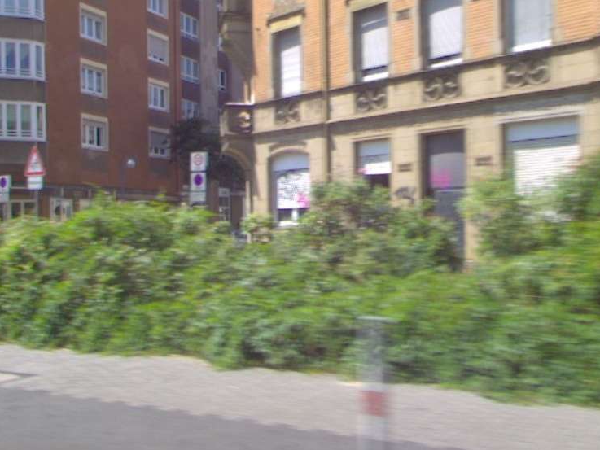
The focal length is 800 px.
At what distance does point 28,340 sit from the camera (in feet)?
31.7

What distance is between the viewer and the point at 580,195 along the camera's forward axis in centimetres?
872

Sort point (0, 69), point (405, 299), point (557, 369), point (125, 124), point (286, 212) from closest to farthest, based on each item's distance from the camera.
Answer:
point (557, 369) < point (405, 299) < point (286, 212) < point (0, 69) < point (125, 124)

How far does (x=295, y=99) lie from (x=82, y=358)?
14568 mm

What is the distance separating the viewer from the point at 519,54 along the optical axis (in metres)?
17.0

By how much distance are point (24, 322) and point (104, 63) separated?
3428cm

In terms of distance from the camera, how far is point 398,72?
1972 centimetres

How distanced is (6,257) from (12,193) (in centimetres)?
2637

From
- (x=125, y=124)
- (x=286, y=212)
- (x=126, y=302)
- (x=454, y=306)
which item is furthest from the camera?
(x=125, y=124)

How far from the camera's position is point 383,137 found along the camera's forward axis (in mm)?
20101

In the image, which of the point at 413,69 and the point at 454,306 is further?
the point at 413,69

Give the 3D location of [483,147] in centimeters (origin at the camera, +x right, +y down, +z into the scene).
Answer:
(413, -166, 1780)

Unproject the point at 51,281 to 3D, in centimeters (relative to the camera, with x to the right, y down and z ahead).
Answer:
(-333, 72, 1083)

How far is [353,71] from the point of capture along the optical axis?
2093 centimetres

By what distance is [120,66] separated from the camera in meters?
43.6

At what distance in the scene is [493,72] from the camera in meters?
17.6

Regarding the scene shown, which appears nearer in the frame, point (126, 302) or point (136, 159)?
point (126, 302)

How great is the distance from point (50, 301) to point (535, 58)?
11.4 metres

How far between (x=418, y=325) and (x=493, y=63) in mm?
11456

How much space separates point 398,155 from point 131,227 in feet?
31.9

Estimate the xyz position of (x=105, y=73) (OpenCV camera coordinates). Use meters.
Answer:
(-10.25, -7.66, 42.53)

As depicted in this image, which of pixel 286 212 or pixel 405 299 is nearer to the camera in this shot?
pixel 405 299

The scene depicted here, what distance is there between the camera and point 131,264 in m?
9.97
